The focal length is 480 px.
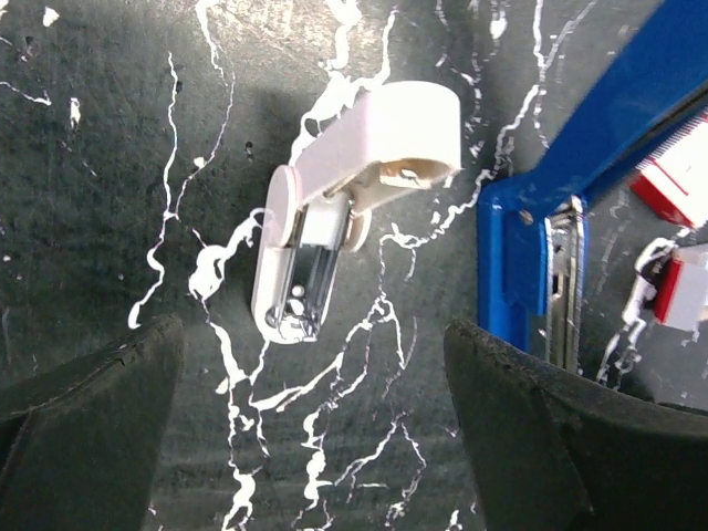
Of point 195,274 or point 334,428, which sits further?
point 334,428

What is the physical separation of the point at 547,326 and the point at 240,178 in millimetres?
131

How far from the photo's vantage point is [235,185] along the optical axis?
0.506ft

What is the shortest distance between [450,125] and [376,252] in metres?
0.09

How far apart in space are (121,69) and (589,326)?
23.8 centimetres

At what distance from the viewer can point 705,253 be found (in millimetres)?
252

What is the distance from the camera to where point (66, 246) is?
0.14 metres

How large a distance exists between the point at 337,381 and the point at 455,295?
0.06 meters

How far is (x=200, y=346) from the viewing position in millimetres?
173

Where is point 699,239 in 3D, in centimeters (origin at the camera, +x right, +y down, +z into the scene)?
(17.7, -1.3, 25.7)

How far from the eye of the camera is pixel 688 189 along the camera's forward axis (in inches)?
8.42

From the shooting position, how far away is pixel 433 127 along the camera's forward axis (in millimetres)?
98

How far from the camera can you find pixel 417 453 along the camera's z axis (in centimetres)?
24.1

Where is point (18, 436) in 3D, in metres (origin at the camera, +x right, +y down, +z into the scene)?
(-0.049, 0.025, 0.065)

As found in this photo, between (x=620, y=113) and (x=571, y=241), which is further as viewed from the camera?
(x=571, y=241)

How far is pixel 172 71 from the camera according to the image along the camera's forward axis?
0.442 feet

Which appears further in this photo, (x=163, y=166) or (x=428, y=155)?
(x=163, y=166)
